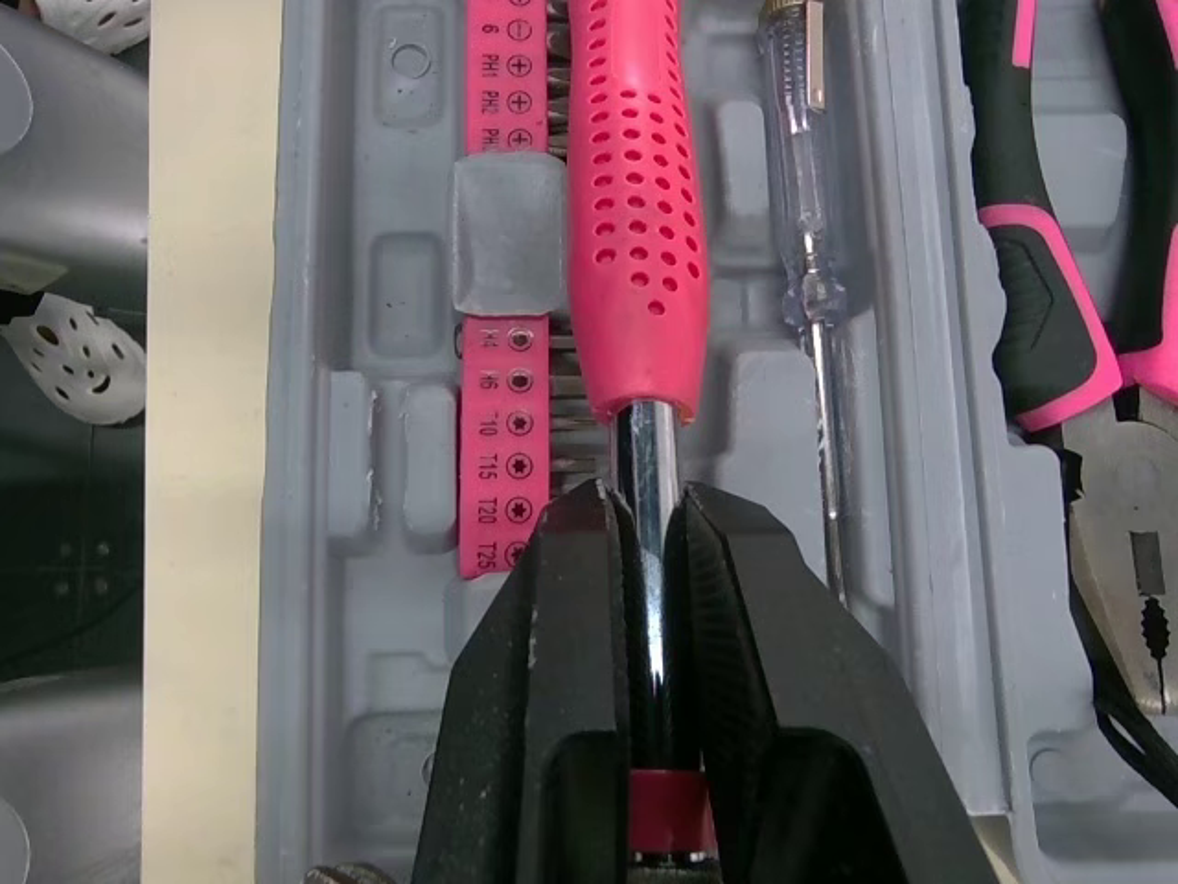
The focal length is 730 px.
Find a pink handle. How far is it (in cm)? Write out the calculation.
Pixel: (639, 244)
Opposite edges: (572, 210), (702, 208)
Apparent span = sqrt((702 - 572)**2 + (210 - 208)**2) = 130 px
True span ~ 2.0 cm
Distance from the camera = focal length * true span / apparent span = 730 * 2.0 / 130 = 11.2 cm
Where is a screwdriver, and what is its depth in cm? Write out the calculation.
Pixel: (792, 28)
Opposite edges: (782, 303), (844, 298)
Apparent span = sqrt((844 - 782)**2 + (303 - 298)**2) = 62 px
True span ~ 1.2 cm
Distance from the camera = focal length * true span / apparent span = 730 * 1.2 / 62 = 14.1 cm
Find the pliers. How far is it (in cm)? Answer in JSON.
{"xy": [1090, 387], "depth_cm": 13.1}
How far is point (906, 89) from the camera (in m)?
0.13
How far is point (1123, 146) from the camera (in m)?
0.15
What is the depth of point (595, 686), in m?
0.06
